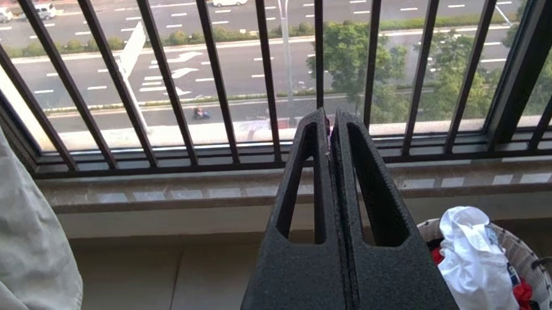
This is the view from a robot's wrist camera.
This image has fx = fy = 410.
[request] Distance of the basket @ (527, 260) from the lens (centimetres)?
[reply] 96.7
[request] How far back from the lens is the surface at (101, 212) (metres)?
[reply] 1.334
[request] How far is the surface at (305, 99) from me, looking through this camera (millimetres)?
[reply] 1142
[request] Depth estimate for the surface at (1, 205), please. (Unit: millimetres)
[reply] 667
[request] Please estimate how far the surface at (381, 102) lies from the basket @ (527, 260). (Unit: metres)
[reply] 0.534
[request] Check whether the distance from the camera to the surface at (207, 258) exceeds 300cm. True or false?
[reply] false
